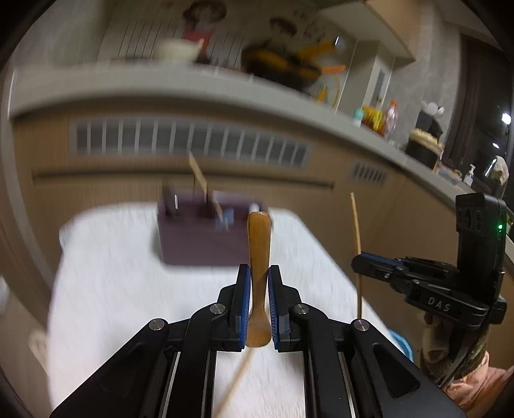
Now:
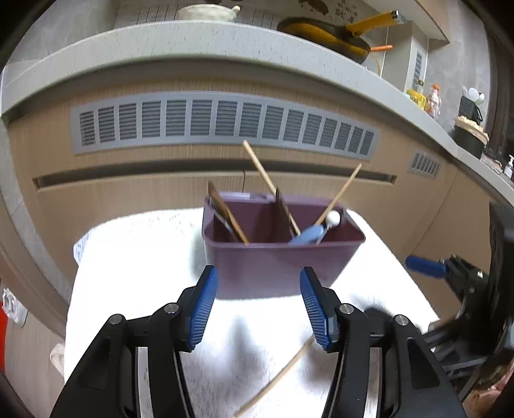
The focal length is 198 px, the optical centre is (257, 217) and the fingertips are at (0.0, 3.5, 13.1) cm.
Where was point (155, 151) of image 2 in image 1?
[130, 159]
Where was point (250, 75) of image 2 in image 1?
[200, 104]
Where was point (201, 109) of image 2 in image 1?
[164, 129]
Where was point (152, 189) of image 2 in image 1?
[126, 186]
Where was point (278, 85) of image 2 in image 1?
[221, 112]
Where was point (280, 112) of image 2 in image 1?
[222, 131]
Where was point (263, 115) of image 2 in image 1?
[209, 134]
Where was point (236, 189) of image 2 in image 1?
[187, 189]
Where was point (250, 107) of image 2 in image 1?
[199, 128]
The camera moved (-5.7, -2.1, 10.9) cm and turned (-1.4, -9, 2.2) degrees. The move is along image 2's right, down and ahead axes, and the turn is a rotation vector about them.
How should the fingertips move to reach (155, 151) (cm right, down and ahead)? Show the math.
Same point in image 1: (130, 159)
Lens distortion: too large to triangulate
Depth by eye ≈ 26.3 cm
Right of the camera ≈ -15.7 cm
Down from the camera ≈ -10.1 cm
From the fingertips = (right, down, depth) - fingertips = (-15.7, -10.1, 26.3) - (0.0, 3.5, 13.1) = (-15.7, -13.6, 13.2) cm
Is that point where the fingertips would close? no
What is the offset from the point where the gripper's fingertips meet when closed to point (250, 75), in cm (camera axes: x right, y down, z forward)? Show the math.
Same point in image 1: (200, 104)
Lens distortion: too large to triangulate
Depth by eye ≈ 23.4 cm
Right of the camera ≈ -1.1 cm
Down from the camera ≈ -20.7 cm
From the fingertips = (right, down, depth) - fingertips = (-1.1, -20.7, 23.4) - (0.0, 3.5, 13.1) = (-1.1, -24.2, 10.3) cm
Is that point where the fingertips would close? no
